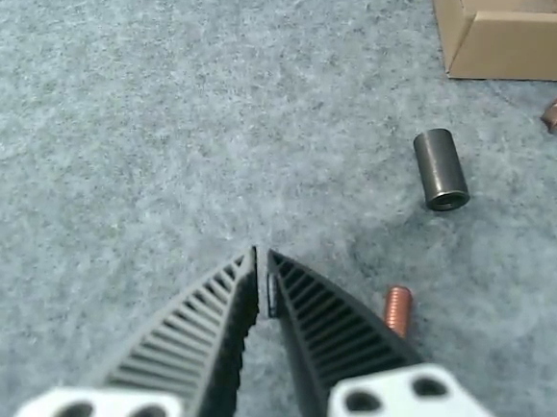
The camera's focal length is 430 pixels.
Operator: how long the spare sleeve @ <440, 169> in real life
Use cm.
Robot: 3.5
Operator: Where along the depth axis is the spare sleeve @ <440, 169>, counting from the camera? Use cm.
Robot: 17.4
